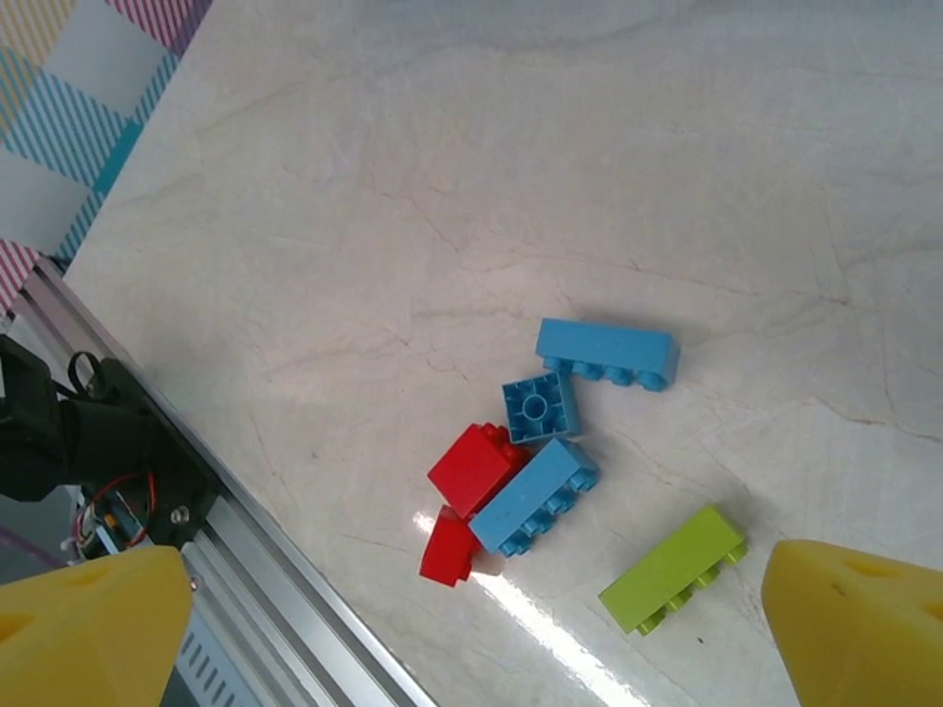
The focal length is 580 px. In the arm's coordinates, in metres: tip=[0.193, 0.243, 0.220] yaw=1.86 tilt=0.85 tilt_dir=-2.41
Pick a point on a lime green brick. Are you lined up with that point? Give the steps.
Lime green brick: pixel (682, 566)
Going straight down, the gripper lands at: (657, 544)
Offset right in the image ≈ 0.010 m
Offset up in the image ≈ -0.009 m
Image right, in the arm's axes = (cos(yaw), sin(yaw)) = (cos(1.86), sin(1.86)) = (-0.285, 0.958)
Image up, in the arm's axes = (-sin(yaw), cos(yaw)) = (-0.958, -0.285)
Move = offset right × image right + offset up × image up = 0.010 × (-0.285, 0.958) + (-0.009) × (-0.958, -0.285) = (0.006, 0.012) m
Target = tip + move = (0.193, 0.243) + (0.006, 0.012) = (0.199, 0.255) m
Distance to move = √(0.006² + 0.012²) = 0.013 m
Lined up (within 0.02 m)? 0.013 < 0.02, so yes
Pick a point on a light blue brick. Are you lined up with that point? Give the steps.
Light blue brick: pixel (541, 404)
Going straight down, the gripper lands at: (657, 544)
Offset right in the image ≈ -0.054 m
Offset up in the image ≈ 0.069 m
Image right, in the arm's axes = (cos(yaw), sin(yaw)) = (cos(1.86), sin(1.86)) = (-0.285, 0.958)
Image up, in the arm's axes = (-sin(yaw), cos(yaw)) = (-0.958, -0.285)
Move = offset right × image right + offset up × image up = -0.054 × (-0.285, 0.958) + 0.069 × (-0.958, -0.285) = (-0.051, -0.071) m
Target = tip + move = (0.193, 0.243) + (-0.051, -0.071) = (0.142, 0.172) m
Distance to move = √((-0.051)² + (-0.071)²) = 0.087 m
Lined up (within 0.02 m)? 0.087 ≥ 0.02, so no
